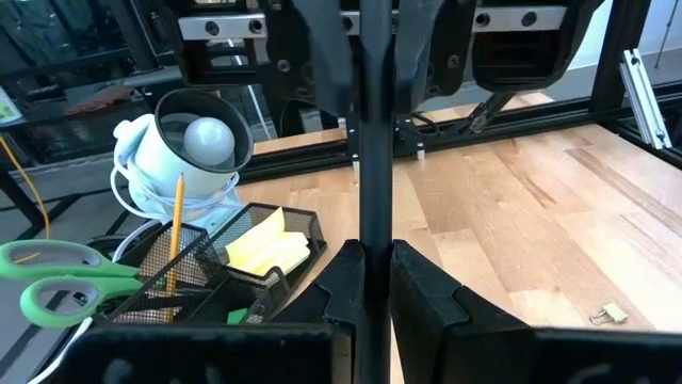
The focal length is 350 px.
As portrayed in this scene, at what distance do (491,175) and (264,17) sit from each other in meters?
0.43

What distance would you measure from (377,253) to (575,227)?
1.230 ft

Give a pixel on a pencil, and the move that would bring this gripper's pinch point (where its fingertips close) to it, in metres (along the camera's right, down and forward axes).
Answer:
[175, 230], offset (-0.172, 0.015, 0.219)

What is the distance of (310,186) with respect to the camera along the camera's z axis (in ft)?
1.82

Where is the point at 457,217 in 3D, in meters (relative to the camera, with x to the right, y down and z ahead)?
(0.141, 0.027, 0.429)

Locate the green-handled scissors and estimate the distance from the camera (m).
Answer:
(53,283), 0.237 m

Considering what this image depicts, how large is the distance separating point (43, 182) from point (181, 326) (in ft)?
12.59

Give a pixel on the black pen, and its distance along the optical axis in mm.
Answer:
[375, 160], 98 mm

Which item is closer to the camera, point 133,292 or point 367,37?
point 367,37

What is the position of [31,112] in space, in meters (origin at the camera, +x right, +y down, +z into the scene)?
(-1.641, -0.435, 1.793)

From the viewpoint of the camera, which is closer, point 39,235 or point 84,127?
point 39,235

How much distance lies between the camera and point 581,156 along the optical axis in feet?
1.62

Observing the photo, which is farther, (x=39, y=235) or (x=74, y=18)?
(x=74, y=18)

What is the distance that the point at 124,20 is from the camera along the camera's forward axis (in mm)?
841

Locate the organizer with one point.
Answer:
[309,230]

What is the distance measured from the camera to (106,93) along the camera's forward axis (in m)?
1.78

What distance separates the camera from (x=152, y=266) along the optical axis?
326 millimetres

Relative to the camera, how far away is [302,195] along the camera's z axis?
1.750 feet

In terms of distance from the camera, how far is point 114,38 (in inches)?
109.51

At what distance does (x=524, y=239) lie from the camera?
378mm

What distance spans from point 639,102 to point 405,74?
571 millimetres
